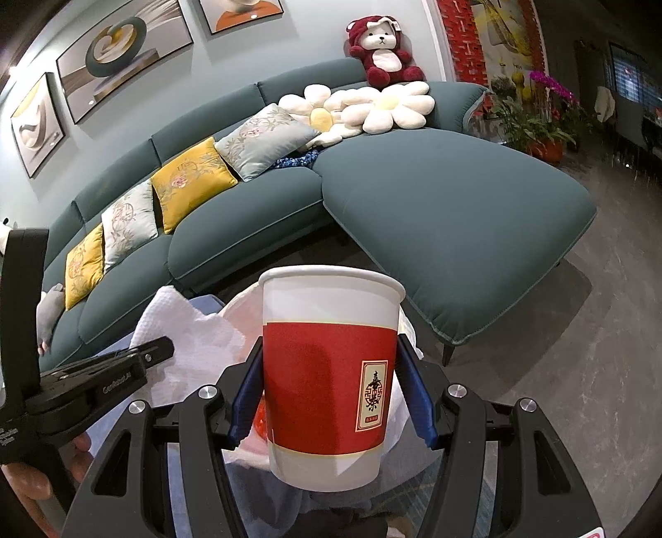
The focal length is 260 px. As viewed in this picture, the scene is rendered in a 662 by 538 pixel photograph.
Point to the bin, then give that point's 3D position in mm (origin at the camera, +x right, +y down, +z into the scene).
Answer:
(244, 310), at (-118, 44, 327)

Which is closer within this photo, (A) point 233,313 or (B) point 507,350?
(A) point 233,313

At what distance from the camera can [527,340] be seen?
0.624 m

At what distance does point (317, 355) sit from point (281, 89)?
62.64 inches

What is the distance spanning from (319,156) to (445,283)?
86.9 cm

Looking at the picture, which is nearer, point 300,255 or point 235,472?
point 235,472

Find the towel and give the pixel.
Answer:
(194, 331)

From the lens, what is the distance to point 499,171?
60.2 centimetres

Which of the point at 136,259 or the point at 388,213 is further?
the point at 136,259

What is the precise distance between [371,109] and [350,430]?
1369 mm

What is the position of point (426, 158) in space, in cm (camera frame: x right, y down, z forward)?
(31.1, -39.8, 74.9)

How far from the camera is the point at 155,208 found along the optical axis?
1083 mm

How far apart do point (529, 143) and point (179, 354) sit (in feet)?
5.756

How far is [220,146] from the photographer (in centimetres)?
109.3

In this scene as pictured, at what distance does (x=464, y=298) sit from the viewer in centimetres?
41.3

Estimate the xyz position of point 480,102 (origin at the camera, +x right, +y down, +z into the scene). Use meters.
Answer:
(0.727, -0.870, 0.889)

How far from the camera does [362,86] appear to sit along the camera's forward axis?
4.163ft

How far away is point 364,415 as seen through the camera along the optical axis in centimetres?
9.0

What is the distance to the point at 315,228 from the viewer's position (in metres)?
1.036
